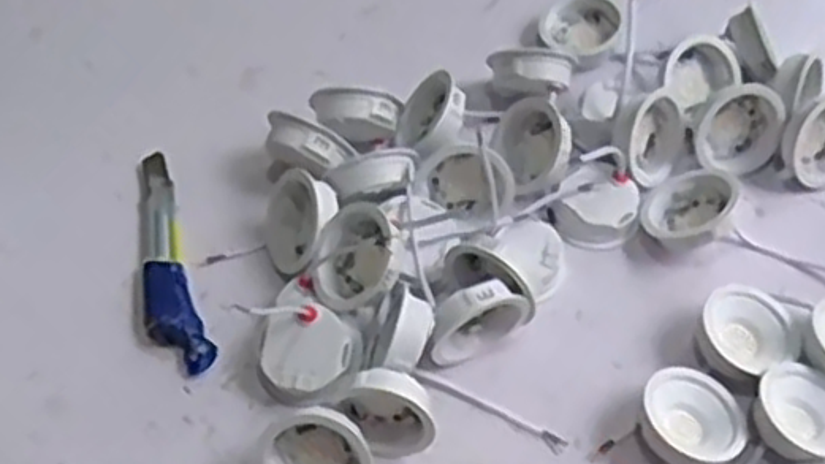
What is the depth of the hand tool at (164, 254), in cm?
73.4
